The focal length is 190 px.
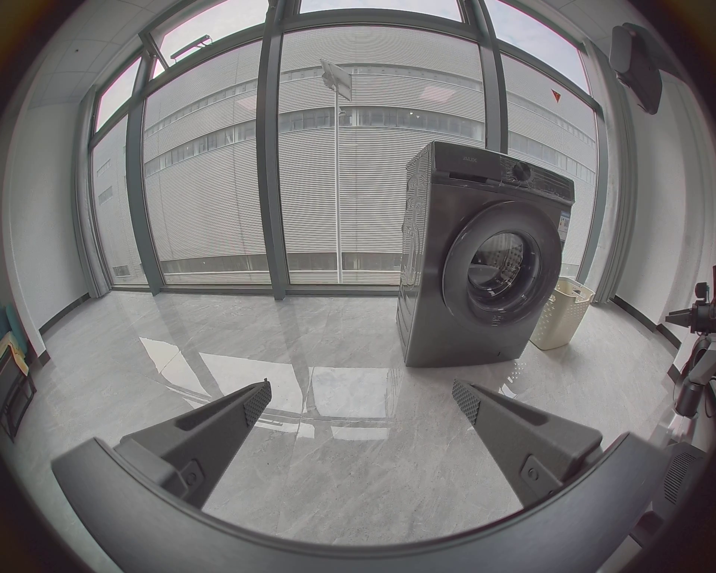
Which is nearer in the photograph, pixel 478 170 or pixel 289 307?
pixel 478 170

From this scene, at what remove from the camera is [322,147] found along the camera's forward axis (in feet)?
3.467

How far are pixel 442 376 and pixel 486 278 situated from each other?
0.439 m

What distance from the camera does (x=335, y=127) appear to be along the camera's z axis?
99.8 centimetres

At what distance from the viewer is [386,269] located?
1404 mm

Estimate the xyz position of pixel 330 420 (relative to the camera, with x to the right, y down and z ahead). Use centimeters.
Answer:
(-9.0, 45.8, 57.2)

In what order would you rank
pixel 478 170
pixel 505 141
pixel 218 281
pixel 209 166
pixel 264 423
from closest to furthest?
pixel 478 170
pixel 264 423
pixel 505 141
pixel 209 166
pixel 218 281

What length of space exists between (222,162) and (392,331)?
5.272 ft

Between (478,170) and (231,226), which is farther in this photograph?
(231,226)

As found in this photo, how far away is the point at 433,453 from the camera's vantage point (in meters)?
0.454

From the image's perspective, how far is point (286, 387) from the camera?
691 mm

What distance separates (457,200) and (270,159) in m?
1.101

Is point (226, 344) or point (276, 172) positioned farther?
point (276, 172)

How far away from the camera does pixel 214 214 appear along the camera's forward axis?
1.218 m

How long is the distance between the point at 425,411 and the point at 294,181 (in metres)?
1.427

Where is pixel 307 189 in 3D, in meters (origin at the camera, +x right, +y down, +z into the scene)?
(-0.330, -0.634, 1.176)

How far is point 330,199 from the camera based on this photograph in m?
1.202

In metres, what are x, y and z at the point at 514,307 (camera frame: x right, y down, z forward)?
(0.614, 0.086, 0.626)

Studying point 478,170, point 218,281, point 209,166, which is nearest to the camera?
point 478,170

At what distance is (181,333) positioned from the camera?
0.935m

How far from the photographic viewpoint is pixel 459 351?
28.40 inches

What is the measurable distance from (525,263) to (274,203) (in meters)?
1.364

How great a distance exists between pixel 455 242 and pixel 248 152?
1.375 m
